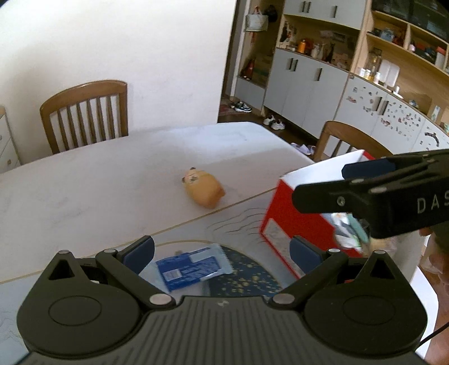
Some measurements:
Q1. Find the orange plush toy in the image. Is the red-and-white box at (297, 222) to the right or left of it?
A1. right

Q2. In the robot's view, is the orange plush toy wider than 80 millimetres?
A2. no

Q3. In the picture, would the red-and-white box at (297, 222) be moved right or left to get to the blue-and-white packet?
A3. left

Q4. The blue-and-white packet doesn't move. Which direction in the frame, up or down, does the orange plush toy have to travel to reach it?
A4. down

